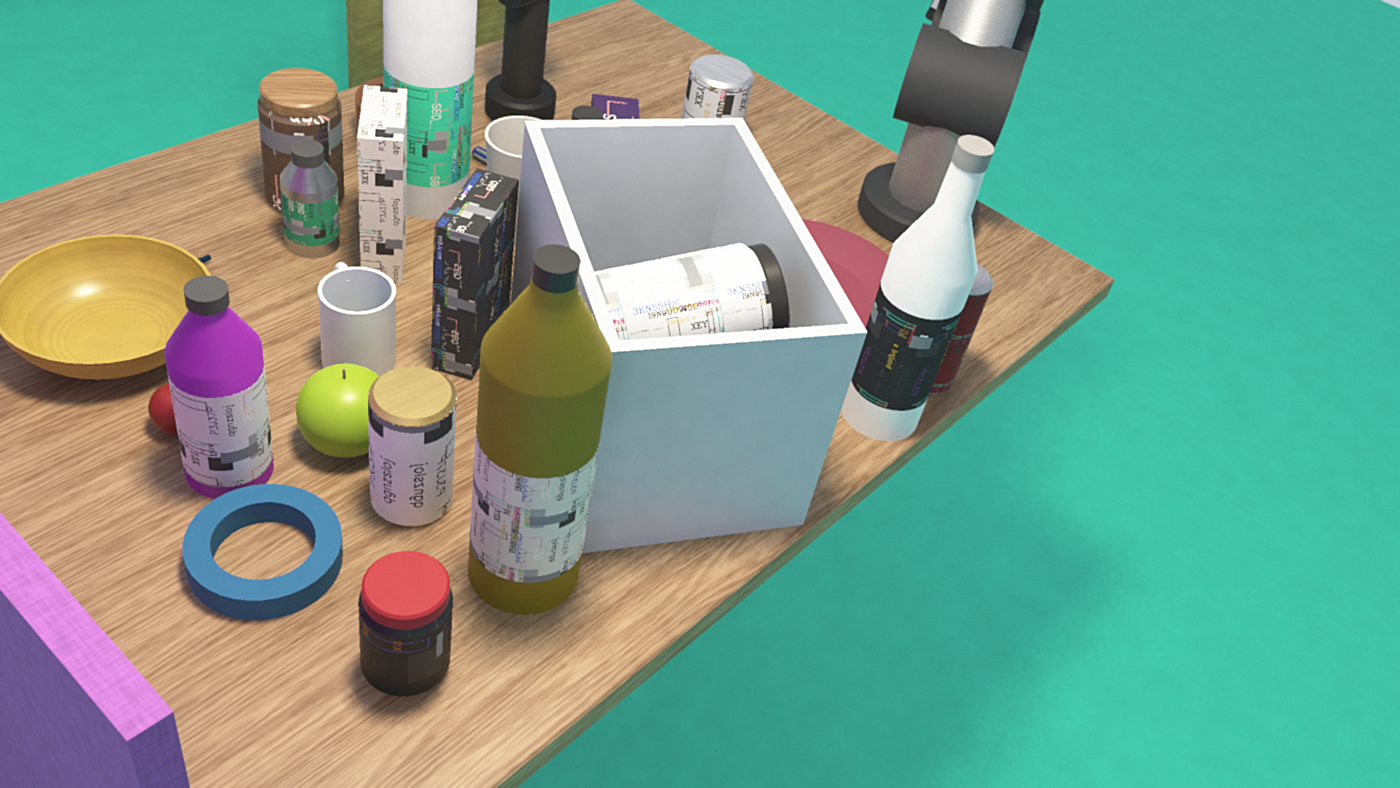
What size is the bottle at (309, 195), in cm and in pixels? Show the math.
Real size: about 11.8 cm
Edge pixels: (307, 139), (312, 258)
Apparent size = sqrt((312 - 307)^2 + (258 - 139)^2) = 119 px
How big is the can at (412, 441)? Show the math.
Real size: about 13.1 cm
Edge pixels: (412, 366), (412, 525)
Apparent size = 525 - 366 = 159 px
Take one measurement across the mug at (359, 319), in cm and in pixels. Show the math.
Real size: about 6.3 cm
Edge pixels: (320, 319), (395, 319)
Apparent size = 395 - 320 = 75 px
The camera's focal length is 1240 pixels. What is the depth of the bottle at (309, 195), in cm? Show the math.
Distance from the camera = focal length * real size / apparent size = 1240 * 11.8 / 119 = 123.0 cm
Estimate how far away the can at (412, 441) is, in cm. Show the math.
Distance from the camera = focal length * real size / apparent size = 1240 * 13.1 / 159 = 102.2 cm
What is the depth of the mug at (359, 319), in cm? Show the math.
Distance from the camera = focal length * real size / apparent size = 1240 * 6.3 / 75 = 104.2 cm
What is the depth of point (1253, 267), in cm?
310.2
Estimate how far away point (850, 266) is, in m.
1.357
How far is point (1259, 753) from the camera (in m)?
2.010
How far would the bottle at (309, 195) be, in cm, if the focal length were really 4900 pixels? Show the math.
Distance from the camera = focal length * real size / apparent size = 4900 * 11.8 / 119 = 485.9 cm
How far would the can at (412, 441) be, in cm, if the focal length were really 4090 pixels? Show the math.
Distance from the camera = focal length * real size / apparent size = 4090 * 13.1 / 159 = 337.0 cm
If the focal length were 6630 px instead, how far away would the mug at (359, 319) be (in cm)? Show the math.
Distance from the camera = focal length * real size / apparent size = 6630 * 6.3 / 75 = 556.9 cm
